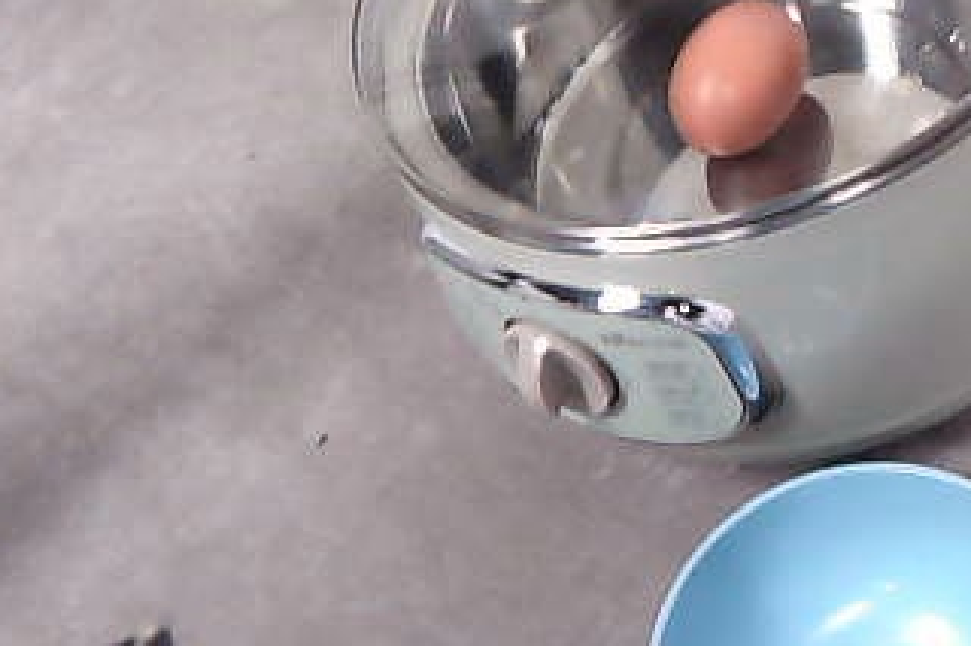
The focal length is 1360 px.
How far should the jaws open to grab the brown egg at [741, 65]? Just about 5cm.
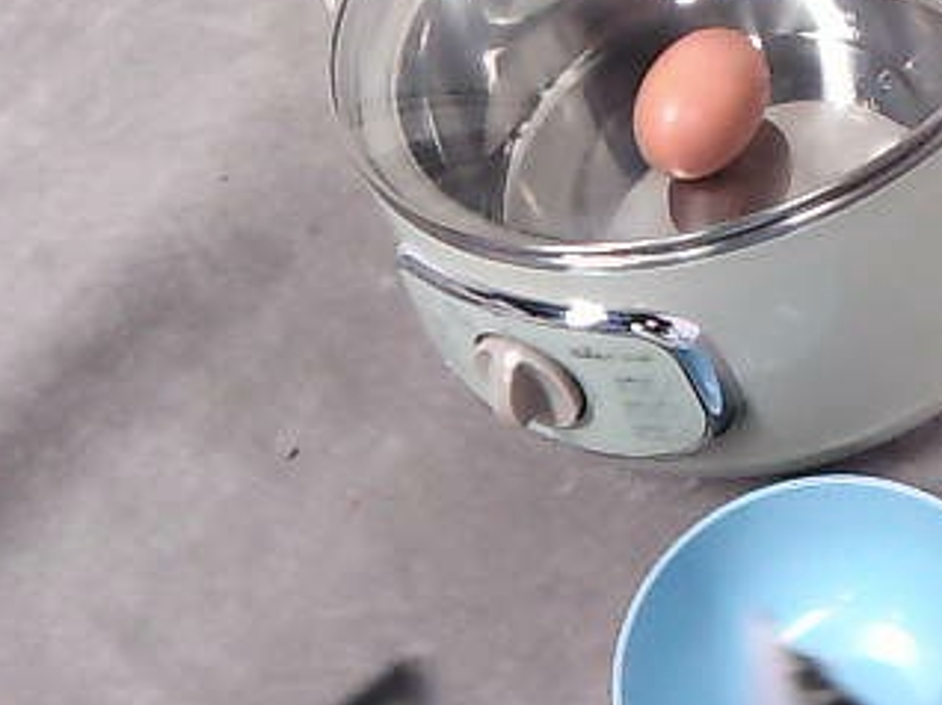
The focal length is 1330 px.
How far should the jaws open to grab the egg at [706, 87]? Just about 5cm.
